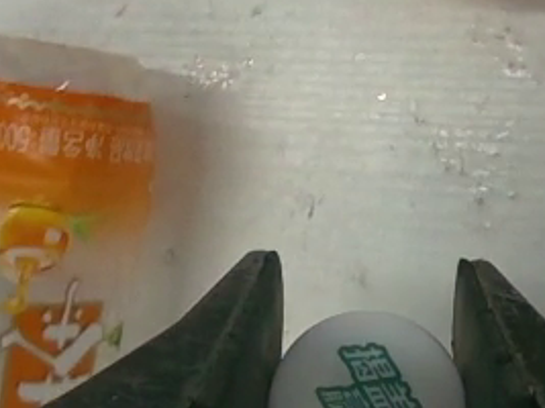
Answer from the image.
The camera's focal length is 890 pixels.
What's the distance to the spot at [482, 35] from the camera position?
approximately 21 cm
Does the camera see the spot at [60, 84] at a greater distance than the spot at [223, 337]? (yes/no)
yes
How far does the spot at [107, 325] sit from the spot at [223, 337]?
approximately 10 cm
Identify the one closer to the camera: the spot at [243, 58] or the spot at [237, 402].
the spot at [237, 402]
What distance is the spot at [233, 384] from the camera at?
approximately 10 cm
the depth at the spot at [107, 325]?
approximately 20 cm
